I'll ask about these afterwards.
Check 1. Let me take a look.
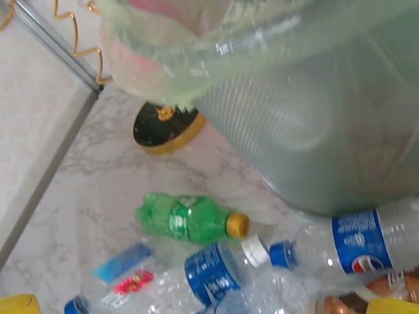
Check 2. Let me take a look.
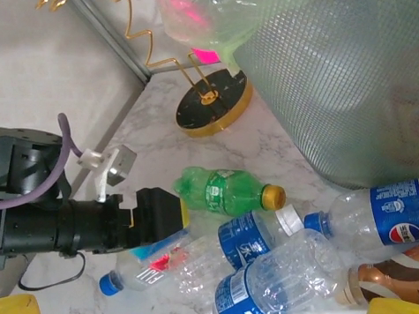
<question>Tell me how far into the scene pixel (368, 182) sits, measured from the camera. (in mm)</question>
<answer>361</answer>
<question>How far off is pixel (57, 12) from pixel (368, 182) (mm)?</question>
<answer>738</answer>
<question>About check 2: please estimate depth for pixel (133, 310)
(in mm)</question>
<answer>464</answer>
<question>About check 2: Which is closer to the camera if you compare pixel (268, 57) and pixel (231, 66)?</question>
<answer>pixel (268, 57)</answer>
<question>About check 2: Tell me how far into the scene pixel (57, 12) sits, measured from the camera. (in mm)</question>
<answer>778</answer>
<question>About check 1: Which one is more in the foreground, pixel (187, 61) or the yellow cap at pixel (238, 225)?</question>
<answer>pixel (187, 61)</answer>
